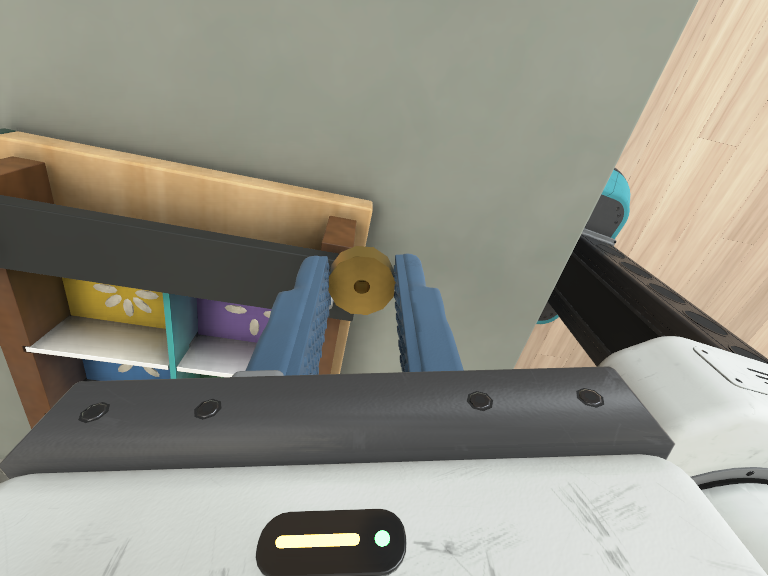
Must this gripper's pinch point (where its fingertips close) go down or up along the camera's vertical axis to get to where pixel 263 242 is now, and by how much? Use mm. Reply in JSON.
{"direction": "up", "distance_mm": 19}

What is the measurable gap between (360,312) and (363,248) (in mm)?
27

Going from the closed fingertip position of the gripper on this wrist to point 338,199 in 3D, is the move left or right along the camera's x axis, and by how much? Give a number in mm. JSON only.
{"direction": "left", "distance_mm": 21}

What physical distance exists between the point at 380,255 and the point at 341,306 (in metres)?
0.03

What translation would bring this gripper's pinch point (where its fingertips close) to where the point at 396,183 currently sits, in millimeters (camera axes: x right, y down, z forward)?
(18, -67, 97)

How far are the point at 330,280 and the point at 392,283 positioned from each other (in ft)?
0.08

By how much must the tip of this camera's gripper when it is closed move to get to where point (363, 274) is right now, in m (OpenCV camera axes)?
(0.001, 0.000, -0.011)

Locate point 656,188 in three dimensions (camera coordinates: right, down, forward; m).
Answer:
(0.798, -0.291, 1.105)

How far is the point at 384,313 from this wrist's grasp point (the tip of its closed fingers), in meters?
0.15

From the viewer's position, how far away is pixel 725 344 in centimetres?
51.8

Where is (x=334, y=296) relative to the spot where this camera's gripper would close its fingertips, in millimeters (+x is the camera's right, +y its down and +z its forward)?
(-11, 9, -7)

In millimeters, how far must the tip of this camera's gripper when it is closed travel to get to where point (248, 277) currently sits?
78

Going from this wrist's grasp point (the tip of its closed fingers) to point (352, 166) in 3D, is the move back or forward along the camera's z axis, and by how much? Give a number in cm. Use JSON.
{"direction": "forward", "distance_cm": 9.0}

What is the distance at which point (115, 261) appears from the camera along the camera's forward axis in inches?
7.89

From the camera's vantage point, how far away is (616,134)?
0.25 metres

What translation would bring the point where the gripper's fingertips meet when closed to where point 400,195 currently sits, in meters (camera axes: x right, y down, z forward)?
(0.021, -0.059, 0.101)

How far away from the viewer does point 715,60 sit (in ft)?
3.10

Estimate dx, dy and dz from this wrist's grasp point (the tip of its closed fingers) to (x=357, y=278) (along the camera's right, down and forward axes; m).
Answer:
(-0.001, 0.002, -0.011)

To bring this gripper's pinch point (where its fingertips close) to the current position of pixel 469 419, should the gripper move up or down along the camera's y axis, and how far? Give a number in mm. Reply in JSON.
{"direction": "down", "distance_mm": 29}

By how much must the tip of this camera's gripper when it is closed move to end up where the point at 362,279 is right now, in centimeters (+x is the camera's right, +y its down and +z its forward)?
(0.1, 0.2, -1.0)
